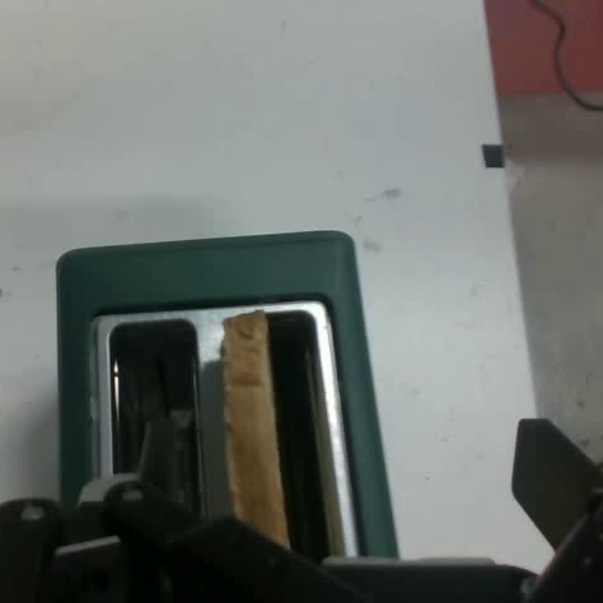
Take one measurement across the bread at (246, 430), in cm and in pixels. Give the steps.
Actual size ≈ 1.6 cm
Edges: (225, 433), (275, 428)
Size in pixels = √((275 - 225)² + (433 - 428)²) = 50 px
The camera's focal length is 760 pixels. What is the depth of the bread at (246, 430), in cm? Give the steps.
Depth = focal length × actual size / size in pixels = 760 × 1.6 / 50 = 24.3 cm
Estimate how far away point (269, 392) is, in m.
0.249
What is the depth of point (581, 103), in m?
1.237
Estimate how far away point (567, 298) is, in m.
1.090
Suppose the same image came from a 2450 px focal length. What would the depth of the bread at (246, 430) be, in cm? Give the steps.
Depth = focal length × actual size / size in pixels = 2450 × 1.6 / 50 = 78.4 cm
